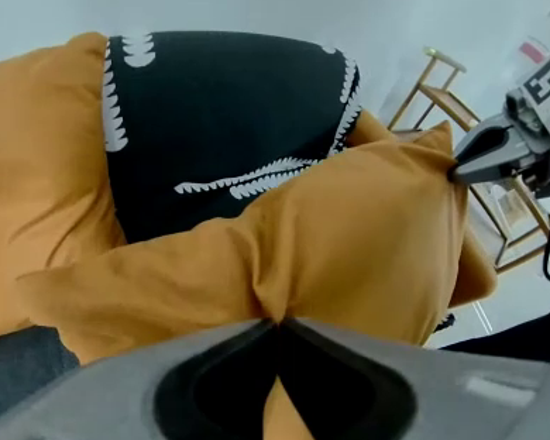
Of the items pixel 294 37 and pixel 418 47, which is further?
pixel 418 47

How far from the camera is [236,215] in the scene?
435 mm

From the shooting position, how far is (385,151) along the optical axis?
205 mm

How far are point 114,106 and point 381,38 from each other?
0.664m

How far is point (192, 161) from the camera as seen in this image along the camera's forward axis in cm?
40.3

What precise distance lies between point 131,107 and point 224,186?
0.798 ft

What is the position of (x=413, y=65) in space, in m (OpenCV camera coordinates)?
(0.494, -0.554, 0.577)

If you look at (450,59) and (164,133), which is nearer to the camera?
(164,133)

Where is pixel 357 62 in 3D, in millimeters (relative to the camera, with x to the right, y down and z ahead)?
(231, -445, 495)

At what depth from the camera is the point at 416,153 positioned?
0.707 feet

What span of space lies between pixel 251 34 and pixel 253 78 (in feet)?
0.286

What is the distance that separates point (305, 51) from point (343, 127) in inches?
9.19

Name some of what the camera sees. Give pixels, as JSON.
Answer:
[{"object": "cushion", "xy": [364, 240]}]

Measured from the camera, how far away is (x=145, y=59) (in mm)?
249

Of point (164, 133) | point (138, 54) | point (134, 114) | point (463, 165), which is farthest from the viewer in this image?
point (164, 133)

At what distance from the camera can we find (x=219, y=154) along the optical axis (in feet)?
1.403

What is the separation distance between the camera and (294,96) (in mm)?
433

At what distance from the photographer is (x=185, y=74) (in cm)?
29.6
